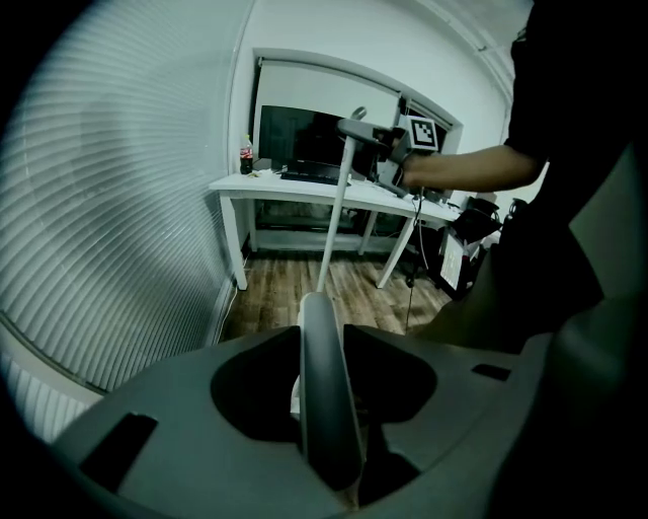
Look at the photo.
In three-dimensional space, how far apart are the point at x=266, y=175 and the point at x=294, y=275? [metres] Return JSON.
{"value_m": 0.771}

what depth is the point at x=294, y=323 at
[metres] Return JSON.
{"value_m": 0.900}

How far does the point at x=321, y=234 lie from the point of view of this shot? [metres] Return JSON.
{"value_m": 1.702}

What's the range from the camera to the point at x=266, y=175? [metres] Return JSON.
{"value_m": 0.866}

